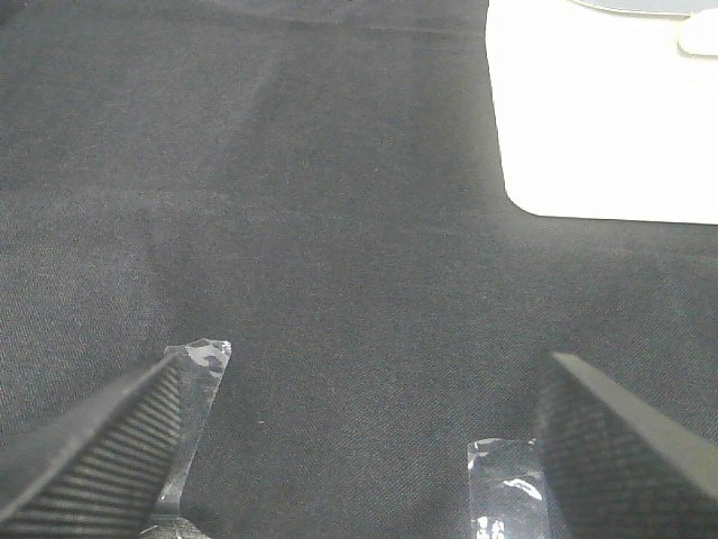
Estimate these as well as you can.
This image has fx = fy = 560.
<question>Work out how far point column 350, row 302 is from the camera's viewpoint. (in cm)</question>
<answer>41.6 centimetres from the camera.</answer>
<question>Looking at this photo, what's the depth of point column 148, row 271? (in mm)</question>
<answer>Maybe 432 millimetres.</answer>
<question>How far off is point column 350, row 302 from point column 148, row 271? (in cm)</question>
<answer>My estimate is 15.7 centimetres.</answer>
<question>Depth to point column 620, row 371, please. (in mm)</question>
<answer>Approximately 384 millimetres.</answer>
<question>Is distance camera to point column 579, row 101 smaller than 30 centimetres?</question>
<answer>no</answer>
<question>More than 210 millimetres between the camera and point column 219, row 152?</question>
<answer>yes</answer>
